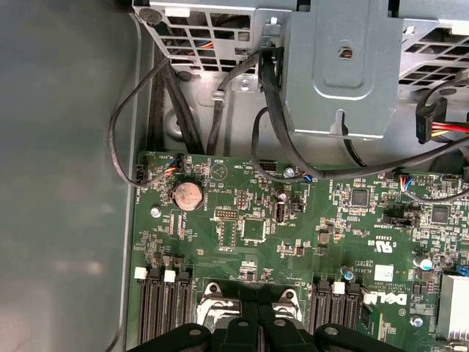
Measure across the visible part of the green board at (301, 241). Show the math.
Physical span ≈ 22.7 cm
Edge pixels: (135, 207), (441, 271)
Span in pixels = √((441 - 135)² + (271 - 207)²) = 313 px
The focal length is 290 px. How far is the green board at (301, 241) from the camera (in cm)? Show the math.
Depth = focal length × physical span / span in pixels = 290 × 22.7 / 313 = 21.0 cm
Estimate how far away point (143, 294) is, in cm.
21.0
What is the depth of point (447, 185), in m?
0.204
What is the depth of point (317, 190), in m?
0.208
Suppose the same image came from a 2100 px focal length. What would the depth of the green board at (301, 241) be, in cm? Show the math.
Depth = focal length × physical span / span in pixels = 2100 × 22.7 / 313 = 152.3 cm
